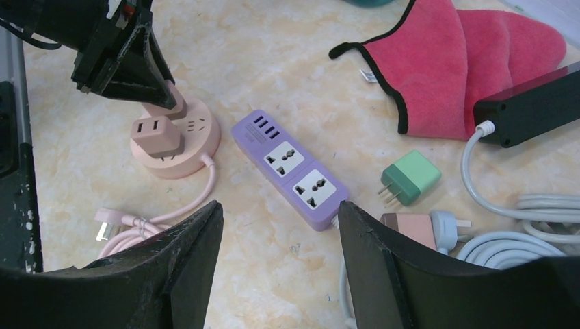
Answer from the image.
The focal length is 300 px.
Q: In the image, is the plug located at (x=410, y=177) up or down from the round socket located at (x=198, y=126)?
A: Down
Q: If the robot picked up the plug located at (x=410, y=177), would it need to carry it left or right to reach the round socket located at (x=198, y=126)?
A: Left
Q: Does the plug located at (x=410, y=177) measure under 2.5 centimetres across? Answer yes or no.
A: No
